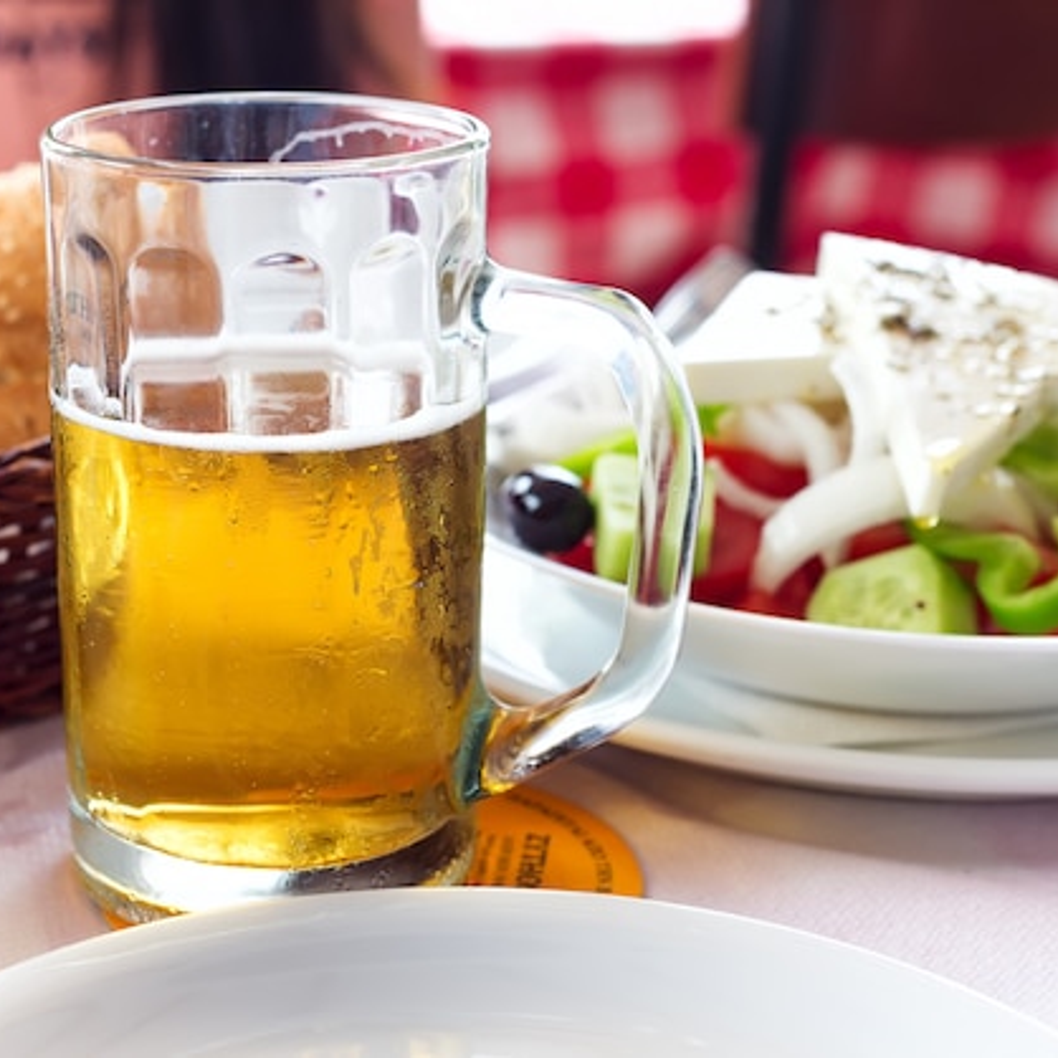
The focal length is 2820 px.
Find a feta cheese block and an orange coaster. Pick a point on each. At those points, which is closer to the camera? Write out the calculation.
Feta cheese block: at (955, 353), depth ≈ 68.0 cm
Orange coaster: at (550, 846), depth ≈ 59.8 cm
Depths: 59.8 < 68.0
Closer: orange coaster
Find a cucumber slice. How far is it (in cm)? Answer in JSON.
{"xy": [897, 593], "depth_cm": 63.5}
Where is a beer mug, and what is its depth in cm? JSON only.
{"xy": [302, 497], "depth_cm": 52.9}
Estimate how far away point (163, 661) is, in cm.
54.1
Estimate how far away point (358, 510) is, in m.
0.53
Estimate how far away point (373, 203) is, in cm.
52.8
